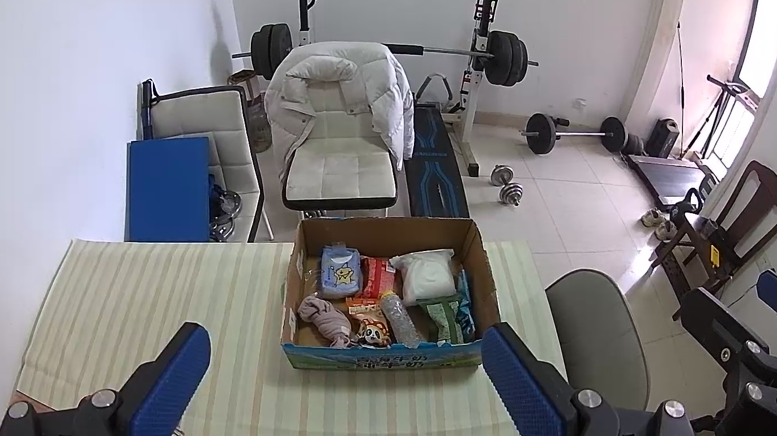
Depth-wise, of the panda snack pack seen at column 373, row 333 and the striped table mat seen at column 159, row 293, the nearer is the panda snack pack.
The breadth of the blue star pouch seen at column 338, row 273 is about 77 mm.
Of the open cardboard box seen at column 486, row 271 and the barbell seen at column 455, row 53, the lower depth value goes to the open cardboard box.
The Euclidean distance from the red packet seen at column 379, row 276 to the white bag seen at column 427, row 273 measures 90 mm.
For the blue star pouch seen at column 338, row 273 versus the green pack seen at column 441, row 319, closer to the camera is the green pack.
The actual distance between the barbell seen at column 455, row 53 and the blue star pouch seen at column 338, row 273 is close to 1606 mm.
